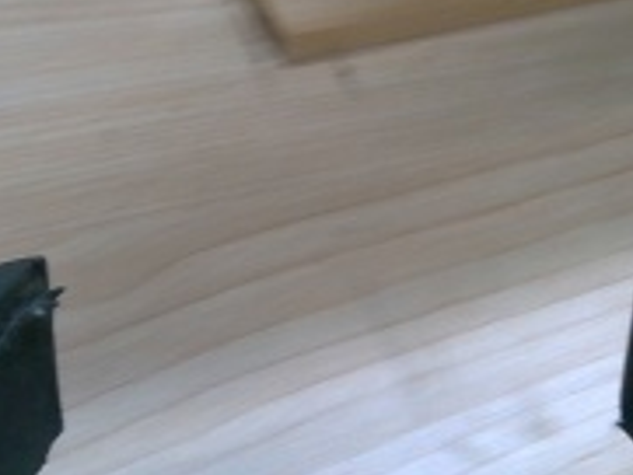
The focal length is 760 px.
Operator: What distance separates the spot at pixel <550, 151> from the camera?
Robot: 19.4 cm from the camera.
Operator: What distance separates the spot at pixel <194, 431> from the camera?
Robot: 13.9 cm from the camera.
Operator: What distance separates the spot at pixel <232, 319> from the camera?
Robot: 15.4 cm from the camera.
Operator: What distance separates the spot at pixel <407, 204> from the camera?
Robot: 17.8 cm from the camera.
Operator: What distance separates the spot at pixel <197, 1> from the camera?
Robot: 21.3 cm from the camera.
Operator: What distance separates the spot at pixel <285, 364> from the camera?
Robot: 14.9 cm from the camera.
